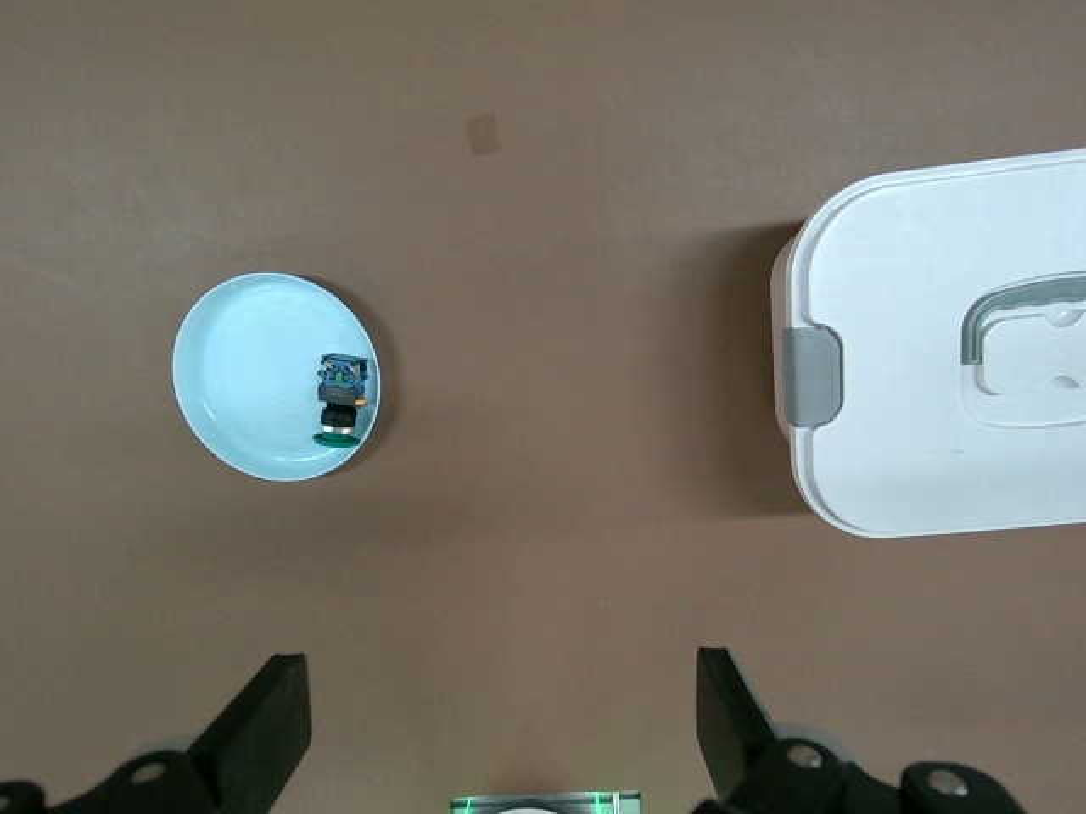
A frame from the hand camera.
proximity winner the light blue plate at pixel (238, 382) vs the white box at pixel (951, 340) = white box
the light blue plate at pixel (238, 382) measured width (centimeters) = 18.7
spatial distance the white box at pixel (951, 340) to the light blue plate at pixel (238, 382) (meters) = 0.564
